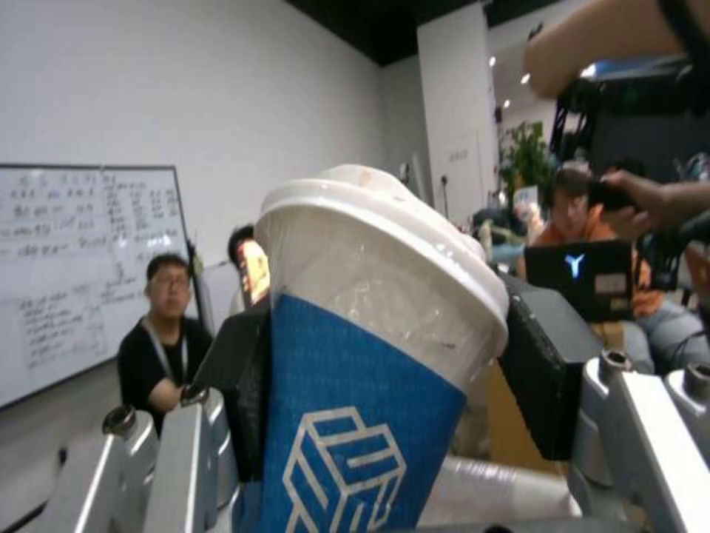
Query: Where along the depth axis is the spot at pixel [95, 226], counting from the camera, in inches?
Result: 80.8 inches.
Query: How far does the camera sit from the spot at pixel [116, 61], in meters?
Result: 2.175 meters.
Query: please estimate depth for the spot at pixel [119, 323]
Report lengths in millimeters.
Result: 2151 millimeters.
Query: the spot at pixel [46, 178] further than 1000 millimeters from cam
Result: Yes.
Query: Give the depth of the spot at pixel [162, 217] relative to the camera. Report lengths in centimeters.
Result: 238.6 centimeters.
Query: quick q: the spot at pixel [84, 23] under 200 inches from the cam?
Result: Yes.
